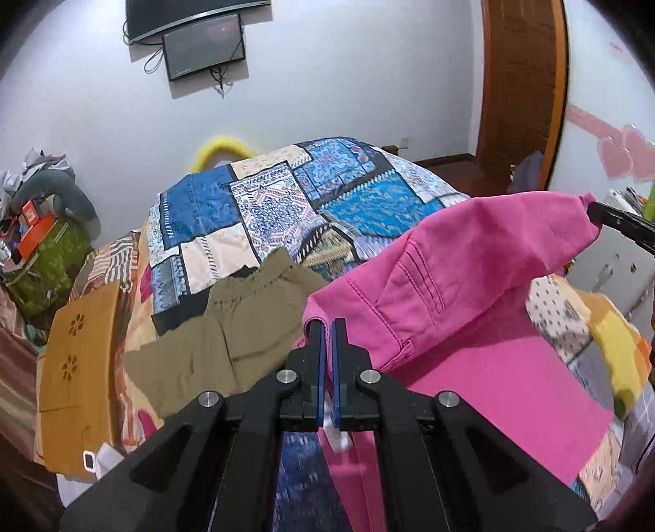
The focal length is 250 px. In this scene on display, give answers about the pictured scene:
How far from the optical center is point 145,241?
0.53m

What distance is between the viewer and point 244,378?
0.30 metres

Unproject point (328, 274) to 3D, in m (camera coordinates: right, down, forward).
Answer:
(0.000, 0.016, 0.388)

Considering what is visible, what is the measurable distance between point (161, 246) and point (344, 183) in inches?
18.76

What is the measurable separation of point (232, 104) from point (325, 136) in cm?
60.7

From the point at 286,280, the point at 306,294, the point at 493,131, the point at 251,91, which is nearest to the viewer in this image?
the point at 306,294

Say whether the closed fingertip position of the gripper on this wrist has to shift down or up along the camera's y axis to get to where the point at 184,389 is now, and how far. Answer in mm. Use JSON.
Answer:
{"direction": "down", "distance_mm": 144}

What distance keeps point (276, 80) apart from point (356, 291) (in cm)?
142.5

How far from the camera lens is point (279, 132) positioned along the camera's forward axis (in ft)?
4.25

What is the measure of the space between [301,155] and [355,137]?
3.446ft

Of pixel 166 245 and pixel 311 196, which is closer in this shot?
pixel 166 245

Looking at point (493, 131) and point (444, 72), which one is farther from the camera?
point (493, 131)

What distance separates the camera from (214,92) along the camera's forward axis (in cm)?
98.4

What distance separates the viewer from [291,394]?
0.240 ft

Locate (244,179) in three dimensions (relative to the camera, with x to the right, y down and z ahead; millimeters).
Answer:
(-225, -226, 622)

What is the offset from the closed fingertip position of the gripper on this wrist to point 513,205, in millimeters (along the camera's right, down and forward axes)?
(129, -75, 7)

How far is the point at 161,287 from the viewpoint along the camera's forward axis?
0.43 meters

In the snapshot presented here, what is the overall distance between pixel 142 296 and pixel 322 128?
1359 mm

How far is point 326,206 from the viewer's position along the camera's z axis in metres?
0.59

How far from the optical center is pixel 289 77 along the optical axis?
1101 millimetres

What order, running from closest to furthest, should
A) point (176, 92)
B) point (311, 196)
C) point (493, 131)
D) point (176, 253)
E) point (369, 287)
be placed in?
1. point (369, 287)
2. point (176, 253)
3. point (311, 196)
4. point (176, 92)
5. point (493, 131)

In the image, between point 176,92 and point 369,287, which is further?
point 176,92

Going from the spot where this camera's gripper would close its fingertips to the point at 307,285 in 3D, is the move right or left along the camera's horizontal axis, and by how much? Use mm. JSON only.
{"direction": "left", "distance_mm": 31}

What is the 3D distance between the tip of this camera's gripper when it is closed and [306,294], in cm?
23.3

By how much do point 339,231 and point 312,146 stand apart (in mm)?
393

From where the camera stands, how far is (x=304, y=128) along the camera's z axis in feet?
4.41

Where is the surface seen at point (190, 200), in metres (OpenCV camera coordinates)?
(-0.355, -0.162, 0.566)
